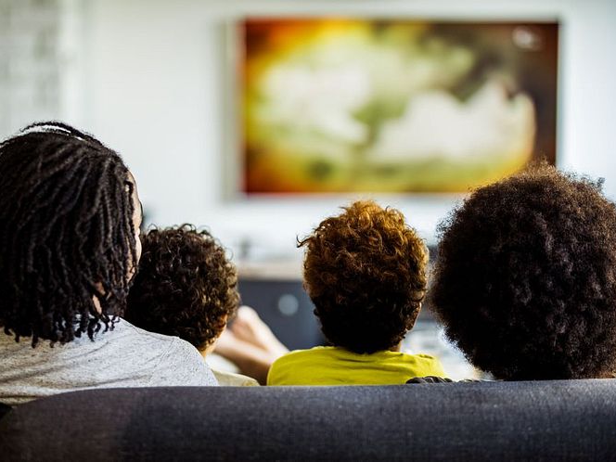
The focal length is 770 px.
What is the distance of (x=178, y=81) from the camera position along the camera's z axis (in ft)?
12.4

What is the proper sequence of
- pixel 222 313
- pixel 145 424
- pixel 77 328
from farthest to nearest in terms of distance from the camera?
pixel 222 313 → pixel 77 328 → pixel 145 424

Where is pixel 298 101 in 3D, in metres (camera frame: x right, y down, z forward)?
(-0.05, -0.64, 3.79)

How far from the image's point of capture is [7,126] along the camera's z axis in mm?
3540

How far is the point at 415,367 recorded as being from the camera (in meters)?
1.14

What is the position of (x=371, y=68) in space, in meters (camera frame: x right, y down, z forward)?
(0.31, -0.80, 3.77)

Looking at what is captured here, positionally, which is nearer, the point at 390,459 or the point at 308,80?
the point at 390,459

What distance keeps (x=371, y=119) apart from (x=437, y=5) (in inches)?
25.0

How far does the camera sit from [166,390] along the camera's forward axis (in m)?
0.77

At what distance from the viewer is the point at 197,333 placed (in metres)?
1.22

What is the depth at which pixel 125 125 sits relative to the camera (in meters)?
3.81

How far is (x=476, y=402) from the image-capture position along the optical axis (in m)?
0.77

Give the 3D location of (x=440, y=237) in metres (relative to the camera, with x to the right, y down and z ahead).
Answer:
(0.18, 0.01, 1.06)

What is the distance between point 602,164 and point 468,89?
29.7 inches

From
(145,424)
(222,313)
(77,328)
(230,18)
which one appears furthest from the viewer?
(230,18)

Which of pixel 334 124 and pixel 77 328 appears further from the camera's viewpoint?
pixel 334 124

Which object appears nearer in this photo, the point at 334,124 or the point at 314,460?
the point at 314,460

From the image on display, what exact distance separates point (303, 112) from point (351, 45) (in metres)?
0.40

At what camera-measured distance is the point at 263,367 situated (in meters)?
1.64

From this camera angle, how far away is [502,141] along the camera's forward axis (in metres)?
3.79

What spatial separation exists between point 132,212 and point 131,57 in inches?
120

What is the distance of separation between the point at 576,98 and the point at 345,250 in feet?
9.85

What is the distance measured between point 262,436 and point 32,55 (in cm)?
320
